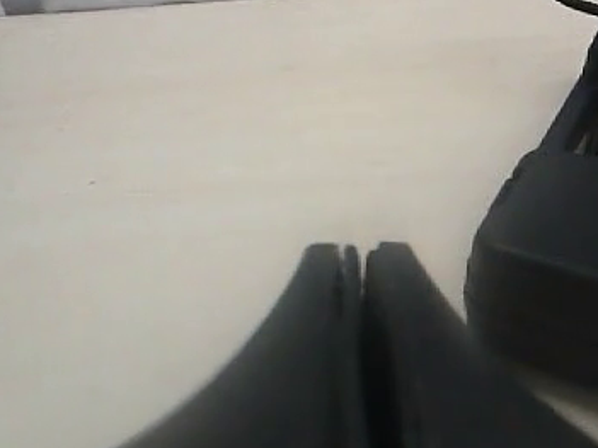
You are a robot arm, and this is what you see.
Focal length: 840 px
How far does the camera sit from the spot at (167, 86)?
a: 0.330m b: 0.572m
b
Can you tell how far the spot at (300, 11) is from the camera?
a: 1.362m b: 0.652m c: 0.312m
b
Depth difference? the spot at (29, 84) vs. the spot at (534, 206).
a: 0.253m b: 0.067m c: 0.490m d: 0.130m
a
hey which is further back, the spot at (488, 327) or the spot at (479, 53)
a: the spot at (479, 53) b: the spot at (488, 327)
a
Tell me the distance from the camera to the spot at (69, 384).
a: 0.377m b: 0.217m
a
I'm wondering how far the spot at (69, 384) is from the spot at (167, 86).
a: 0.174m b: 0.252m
b
